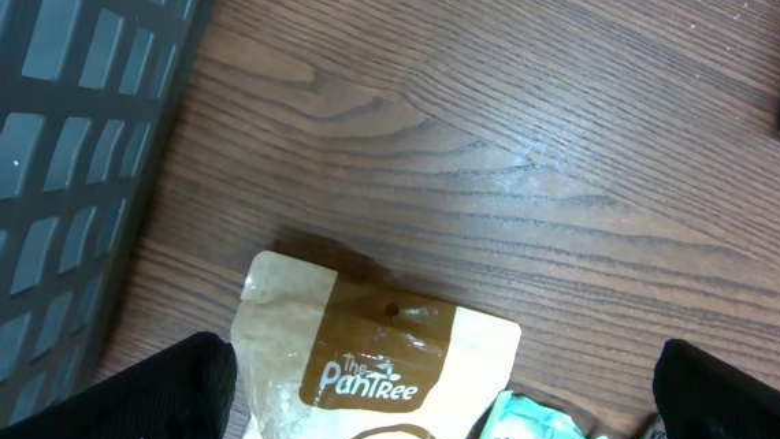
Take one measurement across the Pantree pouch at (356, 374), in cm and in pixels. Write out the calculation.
True size ≈ 14.3 cm
Endpoints: (231, 338), (484, 411)
Size in pixels = √((484 − 231)² + (411 − 338)²) = 263 px
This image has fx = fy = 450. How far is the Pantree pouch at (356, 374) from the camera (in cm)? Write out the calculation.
Depth = focal length × true size ÷ size in pixels = 450 × 14.3 ÷ 263 = 24.5 cm
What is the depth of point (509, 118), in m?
0.252
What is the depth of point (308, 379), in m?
0.220
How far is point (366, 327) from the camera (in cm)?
23.0
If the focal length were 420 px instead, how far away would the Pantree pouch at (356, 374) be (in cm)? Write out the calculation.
Depth = focal length × true size ÷ size in pixels = 420 × 14.3 ÷ 263 = 22.8 cm
